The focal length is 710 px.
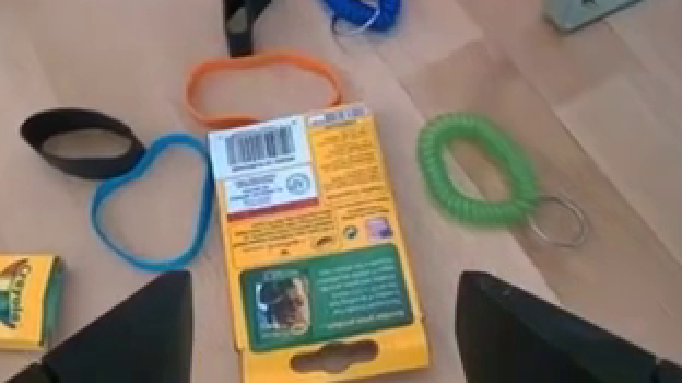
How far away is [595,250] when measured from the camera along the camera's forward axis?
0.952ft

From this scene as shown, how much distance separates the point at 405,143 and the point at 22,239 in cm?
17.2

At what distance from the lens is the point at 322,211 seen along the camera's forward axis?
287mm

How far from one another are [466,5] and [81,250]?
0.680ft

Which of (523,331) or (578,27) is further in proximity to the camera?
(578,27)

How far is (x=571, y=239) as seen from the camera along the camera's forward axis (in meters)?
0.291

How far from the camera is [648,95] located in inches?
12.43

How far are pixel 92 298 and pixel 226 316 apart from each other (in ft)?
0.188

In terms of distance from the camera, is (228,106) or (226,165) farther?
(228,106)

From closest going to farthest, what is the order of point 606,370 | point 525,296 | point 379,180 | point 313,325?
point 606,370 → point 525,296 → point 313,325 → point 379,180

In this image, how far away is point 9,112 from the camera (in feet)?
1.063

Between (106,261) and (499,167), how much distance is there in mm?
170

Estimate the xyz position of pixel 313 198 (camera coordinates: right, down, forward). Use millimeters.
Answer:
(-12, 3, 290)

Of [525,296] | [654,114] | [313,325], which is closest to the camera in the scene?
[525,296]

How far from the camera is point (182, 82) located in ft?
1.072

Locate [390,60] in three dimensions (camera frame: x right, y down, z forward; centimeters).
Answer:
(2.2, -6.0, 32.7)

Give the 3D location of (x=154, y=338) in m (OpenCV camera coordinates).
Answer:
(-0.021, 0.016, 0.077)

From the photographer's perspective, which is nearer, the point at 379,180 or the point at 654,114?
the point at 379,180

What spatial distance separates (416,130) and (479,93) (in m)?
0.033

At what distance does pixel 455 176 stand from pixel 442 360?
76 mm

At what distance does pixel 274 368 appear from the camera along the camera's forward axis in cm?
26.1

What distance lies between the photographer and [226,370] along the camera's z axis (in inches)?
10.82

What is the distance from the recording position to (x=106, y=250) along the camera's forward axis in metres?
0.296
